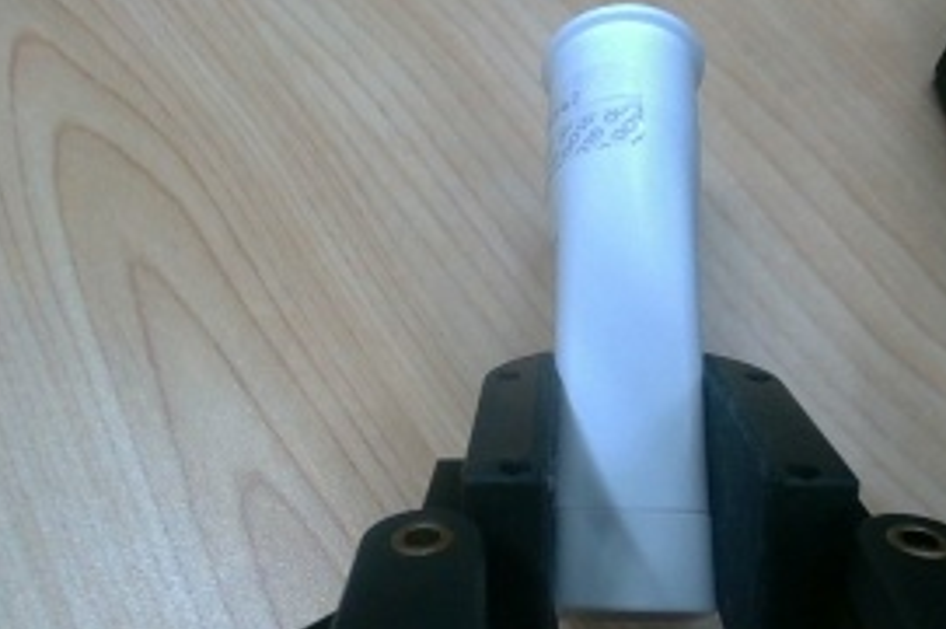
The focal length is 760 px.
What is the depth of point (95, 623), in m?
0.117
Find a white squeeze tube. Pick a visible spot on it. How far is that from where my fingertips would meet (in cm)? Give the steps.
Where the fingertips would meet: pixel (610, 431), depth: about 11.2 cm
White squeeze tube: pixel (626, 57), depth: about 11.4 cm
Ahead = object depth - fingertip depth = 11.4 - 11.2 = 0.2 cm
Right of the fingertips: about 0.3 cm
Down from the fingertips: about -5.6 cm
Distance = sqrt(ahead^2 + right^2 + down^2) = sqrt(0.2^2 + 0.3^2 + (-5.6)^2) = 5.6 cm
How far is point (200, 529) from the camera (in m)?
0.123
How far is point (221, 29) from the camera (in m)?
0.167
